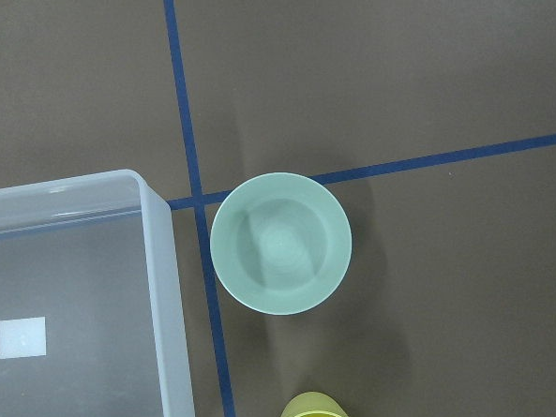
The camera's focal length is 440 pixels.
1. what depth is the bowl located at (280, 243) at
Reply in plain English.
Roughly 410 mm from the viewpoint.
2. If I'm looking through this camera, how far away is the box wall located at (158, 287)? Reply in plain English.
About 326 mm.
3. How far into the scene is pixel (168, 277), counting from the camera? Reply in plain English.
That's 363 mm.
4. Depth to pixel (27, 195), please. Reply in plain English.
Depth: 327 mm.
5. How far away from the viewer does pixel (18, 59) sit? Reply in plain English.
It's 435 mm away.
6. I want to know how far pixel (485, 52) is from the camera. Reply in plain English.
Maybe 428 mm.
